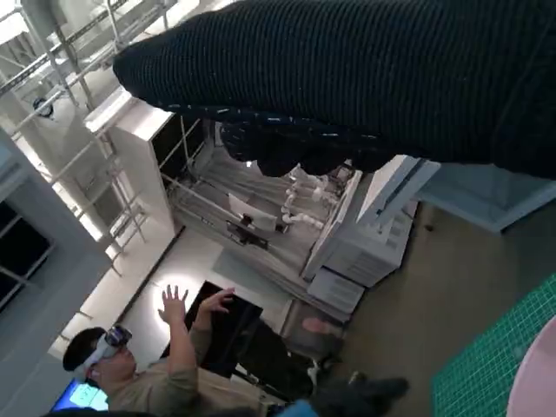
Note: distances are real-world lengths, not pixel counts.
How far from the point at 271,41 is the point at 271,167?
63mm

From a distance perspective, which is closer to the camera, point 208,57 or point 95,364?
point 208,57

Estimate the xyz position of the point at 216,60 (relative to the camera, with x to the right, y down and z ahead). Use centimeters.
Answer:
(-1.4, -3.5, 8.2)

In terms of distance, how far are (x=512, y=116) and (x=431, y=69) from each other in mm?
17

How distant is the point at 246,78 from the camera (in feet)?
0.265

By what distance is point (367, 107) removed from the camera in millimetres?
75

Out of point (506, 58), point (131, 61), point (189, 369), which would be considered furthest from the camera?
point (189, 369)

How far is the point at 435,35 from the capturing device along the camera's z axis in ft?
0.217

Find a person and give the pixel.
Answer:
[140, 374]

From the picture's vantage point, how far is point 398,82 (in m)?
0.071

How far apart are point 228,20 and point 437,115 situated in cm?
5.2

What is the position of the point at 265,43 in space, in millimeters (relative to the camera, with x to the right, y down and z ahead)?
(-3, -36, 78)

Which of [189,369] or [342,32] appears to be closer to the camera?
[342,32]

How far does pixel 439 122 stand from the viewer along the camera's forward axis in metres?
0.071

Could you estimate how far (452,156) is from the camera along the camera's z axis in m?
0.075

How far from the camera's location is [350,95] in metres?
0.075

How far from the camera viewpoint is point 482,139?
0.228 feet
